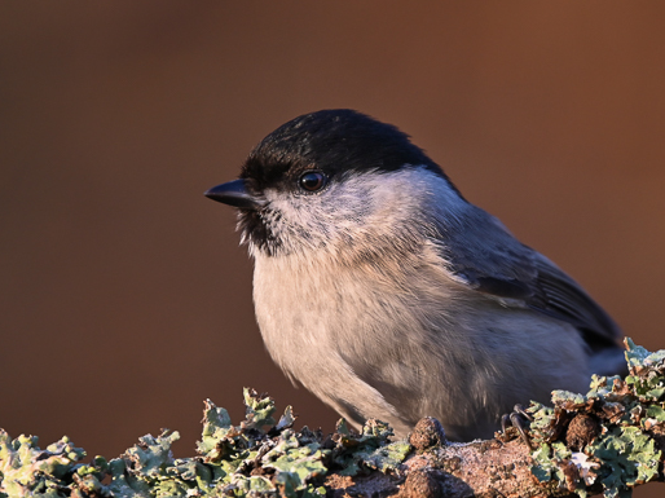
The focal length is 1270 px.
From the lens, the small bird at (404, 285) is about 0.167 m away.
